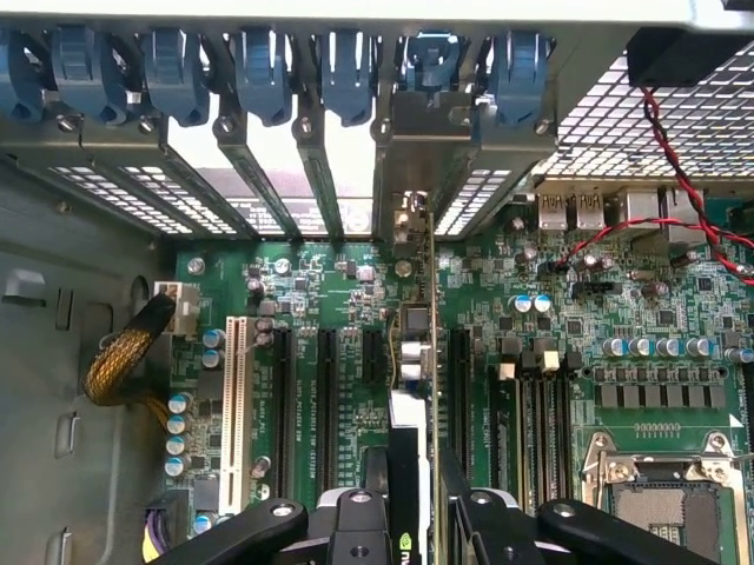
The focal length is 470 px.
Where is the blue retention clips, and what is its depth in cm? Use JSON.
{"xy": [349, 70], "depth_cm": 10.5}
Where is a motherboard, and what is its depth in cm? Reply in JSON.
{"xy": [660, 331], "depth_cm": 22.5}
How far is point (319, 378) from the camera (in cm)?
21.9
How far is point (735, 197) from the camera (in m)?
0.217
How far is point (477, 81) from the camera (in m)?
0.117
